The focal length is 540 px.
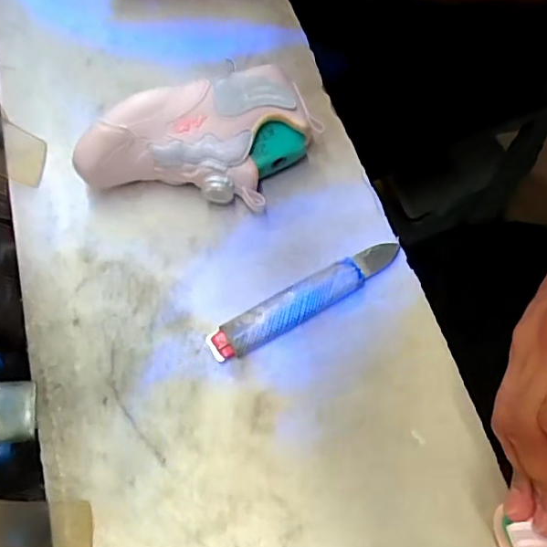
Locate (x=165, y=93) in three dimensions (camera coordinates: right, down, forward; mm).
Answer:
(-80, -133, 417)

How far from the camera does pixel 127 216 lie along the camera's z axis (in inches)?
17.84

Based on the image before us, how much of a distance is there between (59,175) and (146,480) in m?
0.265

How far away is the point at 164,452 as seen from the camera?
368 millimetres

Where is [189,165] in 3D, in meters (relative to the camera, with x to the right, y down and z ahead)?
(-0.064, -0.083, 0.430)

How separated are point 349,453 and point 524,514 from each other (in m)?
0.129

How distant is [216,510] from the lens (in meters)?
0.351

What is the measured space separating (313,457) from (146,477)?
0.113 meters

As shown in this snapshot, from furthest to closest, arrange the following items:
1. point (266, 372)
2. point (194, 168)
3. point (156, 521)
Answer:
point (194, 168)
point (266, 372)
point (156, 521)

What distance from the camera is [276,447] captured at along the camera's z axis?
36.8cm

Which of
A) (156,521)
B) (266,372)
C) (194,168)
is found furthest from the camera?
(194,168)

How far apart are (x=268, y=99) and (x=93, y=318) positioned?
215mm

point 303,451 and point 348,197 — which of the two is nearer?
point 303,451

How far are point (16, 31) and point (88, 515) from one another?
18.10 inches

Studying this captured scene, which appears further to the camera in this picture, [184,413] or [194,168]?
[194,168]

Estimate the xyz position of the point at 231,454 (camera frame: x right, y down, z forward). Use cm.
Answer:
(-2.8, 12.3, 36.7)

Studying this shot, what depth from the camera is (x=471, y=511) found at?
1.141ft

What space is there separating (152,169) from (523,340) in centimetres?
30.3

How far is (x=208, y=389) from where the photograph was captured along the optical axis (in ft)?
1.270

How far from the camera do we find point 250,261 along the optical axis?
437 millimetres

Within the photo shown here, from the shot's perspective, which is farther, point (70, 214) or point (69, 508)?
point (70, 214)

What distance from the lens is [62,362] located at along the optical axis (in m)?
0.398

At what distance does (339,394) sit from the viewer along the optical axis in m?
0.385
